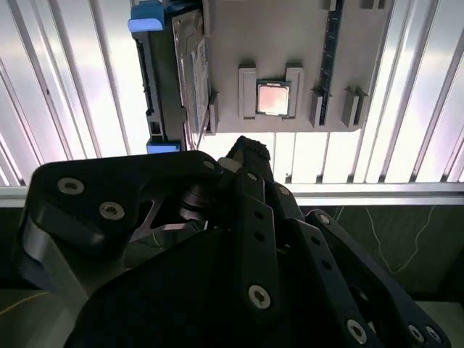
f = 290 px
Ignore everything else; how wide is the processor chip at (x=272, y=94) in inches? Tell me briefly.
1.2 inches or so.
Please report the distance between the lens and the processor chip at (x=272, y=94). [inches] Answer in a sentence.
It's roughly 11.8 inches from the lens.
